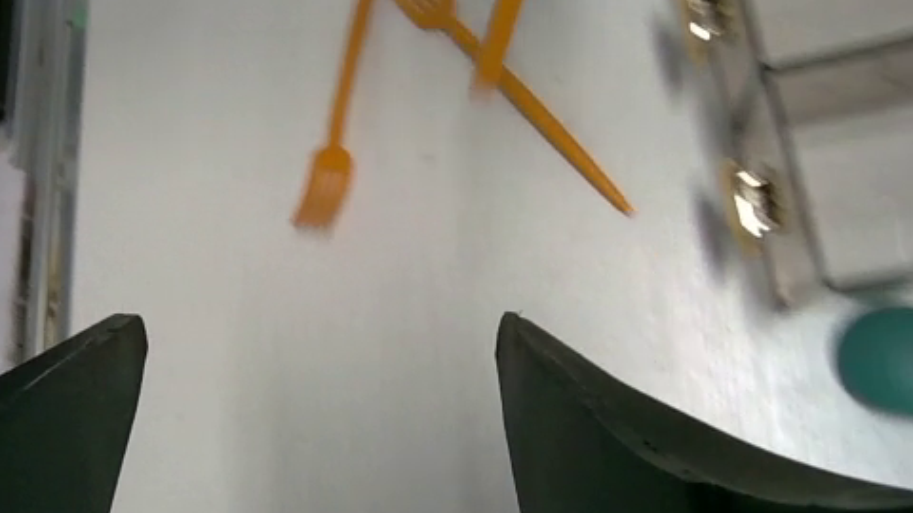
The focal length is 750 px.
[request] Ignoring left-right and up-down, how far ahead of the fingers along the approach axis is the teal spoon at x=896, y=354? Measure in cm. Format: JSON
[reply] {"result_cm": 6.1}
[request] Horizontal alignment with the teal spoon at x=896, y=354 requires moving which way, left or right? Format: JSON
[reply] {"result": "right"}
